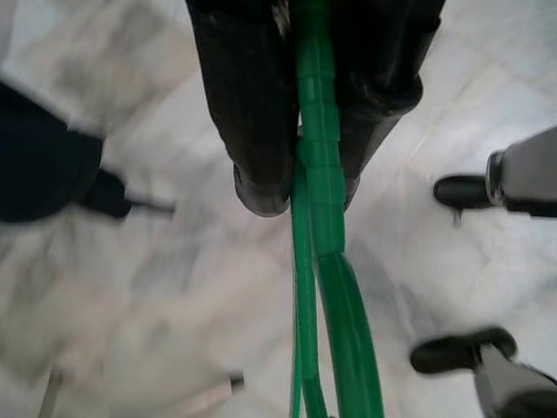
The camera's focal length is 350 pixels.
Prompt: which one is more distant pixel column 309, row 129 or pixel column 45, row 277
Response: pixel column 45, row 277

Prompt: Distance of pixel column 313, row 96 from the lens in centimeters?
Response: 5.9 centimeters

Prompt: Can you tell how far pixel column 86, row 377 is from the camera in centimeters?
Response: 85.1 centimeters

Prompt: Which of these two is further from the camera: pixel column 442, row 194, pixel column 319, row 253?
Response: pixel column 442, row 194

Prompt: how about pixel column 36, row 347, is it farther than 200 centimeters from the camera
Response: no

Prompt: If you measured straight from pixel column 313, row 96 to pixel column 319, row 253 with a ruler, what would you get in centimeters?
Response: 2.7 centimeters

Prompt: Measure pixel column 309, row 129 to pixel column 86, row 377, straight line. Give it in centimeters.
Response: 101.6 centimeters

